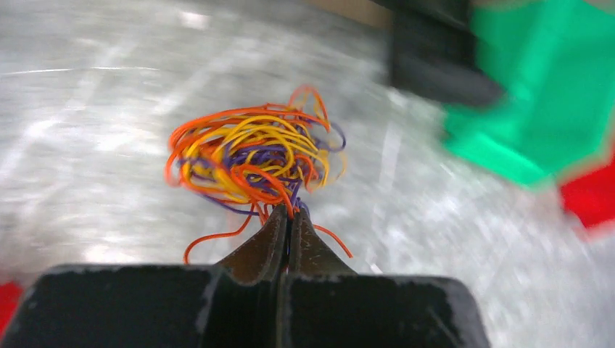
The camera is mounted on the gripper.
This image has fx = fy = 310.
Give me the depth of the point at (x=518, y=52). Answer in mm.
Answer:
About 233 mm from the camera.
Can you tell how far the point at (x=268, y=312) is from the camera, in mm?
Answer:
It's roughly 51 mm from the lens.
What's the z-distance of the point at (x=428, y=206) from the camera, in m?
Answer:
0.312 m.
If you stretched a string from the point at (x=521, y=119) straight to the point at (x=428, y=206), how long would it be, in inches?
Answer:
My estimate is 5.5 in.
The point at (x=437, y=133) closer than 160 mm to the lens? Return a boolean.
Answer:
False
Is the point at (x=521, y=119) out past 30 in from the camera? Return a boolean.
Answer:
False
